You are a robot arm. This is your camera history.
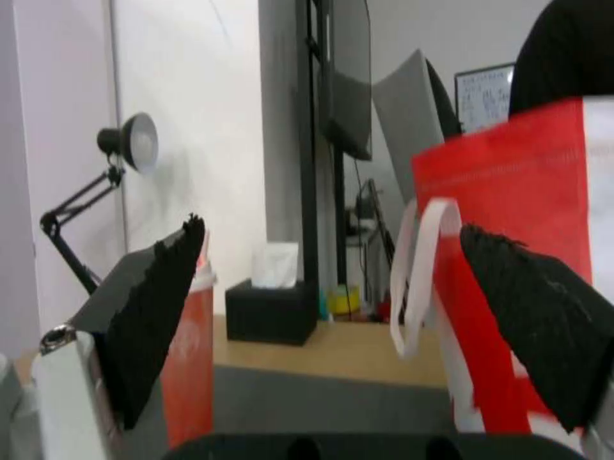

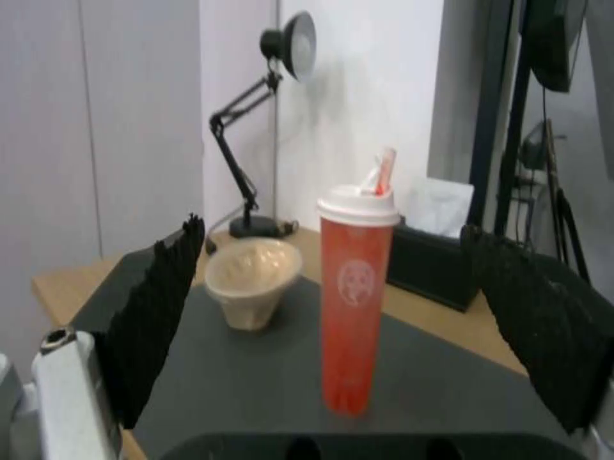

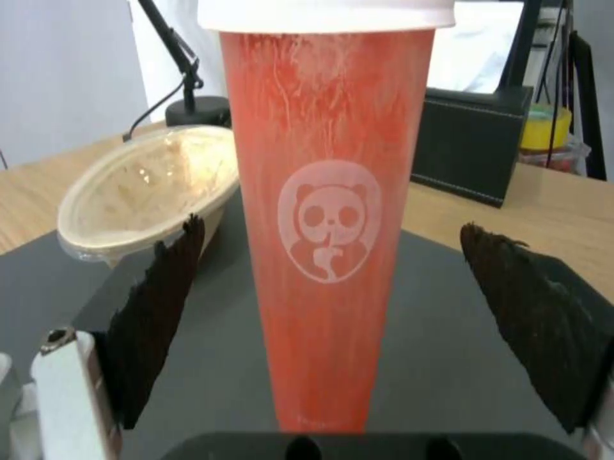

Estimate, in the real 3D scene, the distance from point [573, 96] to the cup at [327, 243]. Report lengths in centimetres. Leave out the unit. 240.0
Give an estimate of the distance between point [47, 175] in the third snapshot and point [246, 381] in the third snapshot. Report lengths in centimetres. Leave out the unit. 43.9
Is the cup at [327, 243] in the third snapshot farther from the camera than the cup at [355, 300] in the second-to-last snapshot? No
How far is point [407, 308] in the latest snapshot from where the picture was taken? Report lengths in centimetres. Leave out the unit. 26.0
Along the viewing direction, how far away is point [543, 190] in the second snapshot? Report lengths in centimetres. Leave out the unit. 217.4
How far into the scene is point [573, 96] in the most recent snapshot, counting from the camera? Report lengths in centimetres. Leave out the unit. 181.9
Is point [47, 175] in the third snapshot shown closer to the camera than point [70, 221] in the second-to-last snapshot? Yes
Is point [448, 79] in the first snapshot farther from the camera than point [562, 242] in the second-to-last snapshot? Yes
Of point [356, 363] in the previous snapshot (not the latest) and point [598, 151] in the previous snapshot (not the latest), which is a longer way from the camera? point [598, 151] in the previous snapshot (not the latest)
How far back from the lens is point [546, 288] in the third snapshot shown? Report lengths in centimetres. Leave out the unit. 8.3
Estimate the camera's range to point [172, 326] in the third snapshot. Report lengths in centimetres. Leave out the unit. 9.6
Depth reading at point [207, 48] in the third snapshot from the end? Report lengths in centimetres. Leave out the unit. 94.2
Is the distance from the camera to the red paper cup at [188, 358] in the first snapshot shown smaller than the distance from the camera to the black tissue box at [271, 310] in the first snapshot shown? Yes
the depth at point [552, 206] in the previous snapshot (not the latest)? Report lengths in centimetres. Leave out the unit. 206.9
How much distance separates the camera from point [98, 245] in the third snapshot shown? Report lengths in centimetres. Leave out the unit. 21.2
